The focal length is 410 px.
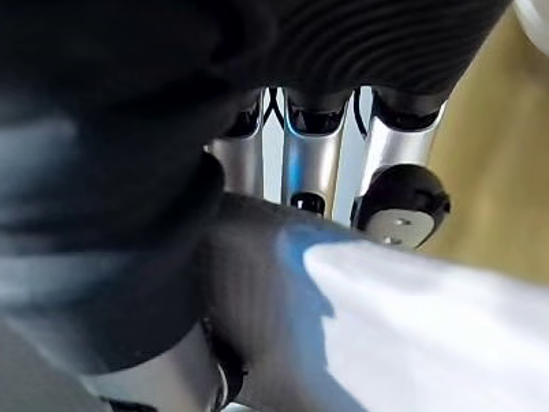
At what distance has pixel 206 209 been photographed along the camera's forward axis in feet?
0.20

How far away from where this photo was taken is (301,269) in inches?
2.79

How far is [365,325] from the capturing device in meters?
0.07

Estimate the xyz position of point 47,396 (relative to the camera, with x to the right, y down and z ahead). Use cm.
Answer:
(-4.0, 3.4, 7.0)

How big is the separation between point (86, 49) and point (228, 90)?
20 millimetres

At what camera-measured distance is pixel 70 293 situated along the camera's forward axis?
51mm

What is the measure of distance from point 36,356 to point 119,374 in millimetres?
15

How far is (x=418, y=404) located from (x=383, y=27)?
62mm

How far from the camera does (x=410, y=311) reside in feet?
0.20

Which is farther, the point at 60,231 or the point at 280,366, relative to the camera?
the point at 280,366

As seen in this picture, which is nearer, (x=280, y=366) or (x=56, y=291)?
(x=56, y=291)

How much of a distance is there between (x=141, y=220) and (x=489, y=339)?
5.1 centimetres

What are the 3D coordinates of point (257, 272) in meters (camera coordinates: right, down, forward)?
(-0.003, 0.013, 0.076)

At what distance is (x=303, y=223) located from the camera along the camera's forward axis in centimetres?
7.6

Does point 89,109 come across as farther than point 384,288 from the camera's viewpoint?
No

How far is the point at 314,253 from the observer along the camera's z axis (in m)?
0.07

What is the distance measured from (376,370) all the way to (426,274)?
19 mm

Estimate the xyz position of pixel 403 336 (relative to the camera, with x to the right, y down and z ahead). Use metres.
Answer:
(0.021, 0.021, 0.064)

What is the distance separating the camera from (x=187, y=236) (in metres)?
0.06

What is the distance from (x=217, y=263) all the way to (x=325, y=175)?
6.3 cm

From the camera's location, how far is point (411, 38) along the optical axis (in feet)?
0.23
